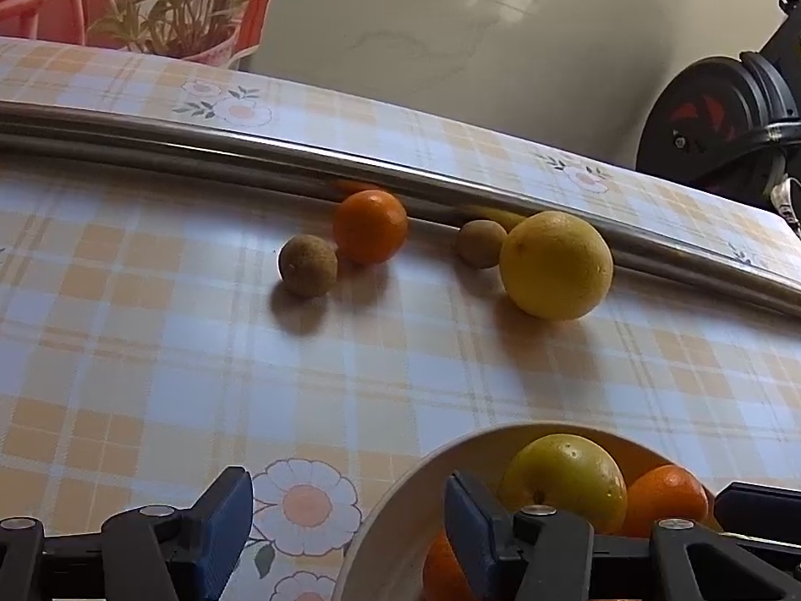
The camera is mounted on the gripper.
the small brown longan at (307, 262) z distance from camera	11 inches
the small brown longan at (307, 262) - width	1 inch
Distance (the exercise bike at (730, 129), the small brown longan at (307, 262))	47 inches
